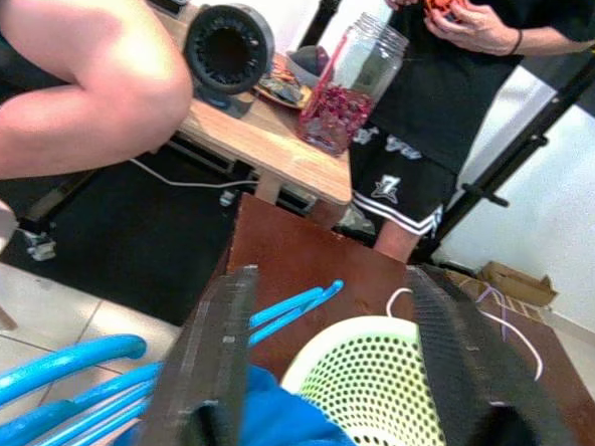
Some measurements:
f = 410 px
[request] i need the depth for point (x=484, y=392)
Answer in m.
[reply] It's about 0.07 m away.
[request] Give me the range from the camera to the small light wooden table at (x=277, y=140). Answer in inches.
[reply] I'd say 32 in.
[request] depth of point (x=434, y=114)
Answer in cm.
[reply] 90 cm, roughly.
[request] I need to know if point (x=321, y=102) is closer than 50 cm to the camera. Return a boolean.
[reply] False
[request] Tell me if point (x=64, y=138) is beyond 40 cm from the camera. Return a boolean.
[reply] True
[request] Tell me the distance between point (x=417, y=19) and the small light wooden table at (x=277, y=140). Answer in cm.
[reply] It comes to 42 cm.
